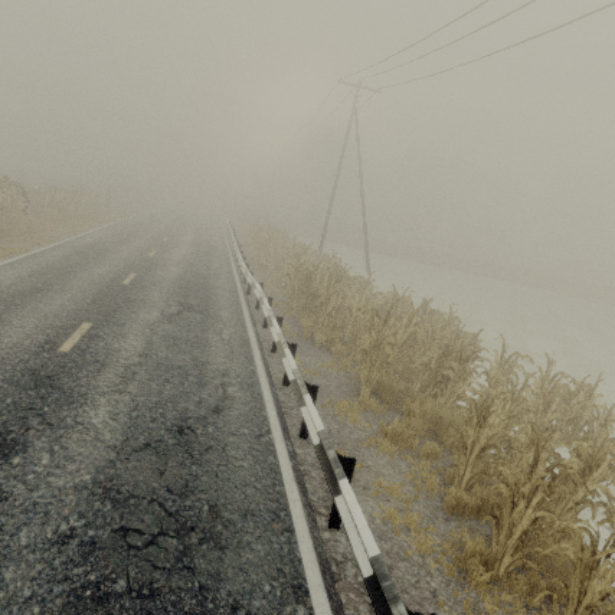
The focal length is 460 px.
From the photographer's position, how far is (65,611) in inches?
138

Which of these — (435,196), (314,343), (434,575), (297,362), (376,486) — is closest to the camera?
(434,575)

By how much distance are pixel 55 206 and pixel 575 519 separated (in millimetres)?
28786

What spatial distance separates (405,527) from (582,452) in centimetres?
254

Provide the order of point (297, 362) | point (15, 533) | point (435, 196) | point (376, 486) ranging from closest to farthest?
point (15, 533) → point (376, 486) → point (297, 362) → point (435, 196)

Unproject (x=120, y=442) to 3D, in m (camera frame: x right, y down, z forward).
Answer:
(-2.35, 1.69, 5.77)

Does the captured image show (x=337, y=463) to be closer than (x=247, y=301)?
Yes

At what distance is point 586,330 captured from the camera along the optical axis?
31068mm

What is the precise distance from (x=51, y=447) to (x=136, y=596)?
2.36 metres

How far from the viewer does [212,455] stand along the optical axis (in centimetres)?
602

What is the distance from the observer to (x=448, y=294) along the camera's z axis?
3466 cm

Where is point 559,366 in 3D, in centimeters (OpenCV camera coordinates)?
(1029, 239, 1924)

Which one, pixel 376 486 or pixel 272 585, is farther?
pixel 376 486

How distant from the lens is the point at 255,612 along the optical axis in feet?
13.0

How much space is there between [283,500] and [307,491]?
1.84 feet

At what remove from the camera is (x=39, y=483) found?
4749 mm

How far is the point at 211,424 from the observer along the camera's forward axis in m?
6.80

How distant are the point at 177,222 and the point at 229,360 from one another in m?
29.7

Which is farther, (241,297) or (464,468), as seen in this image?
(241,297)

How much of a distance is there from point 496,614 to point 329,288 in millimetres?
9611

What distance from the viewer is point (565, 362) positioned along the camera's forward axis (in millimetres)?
20336
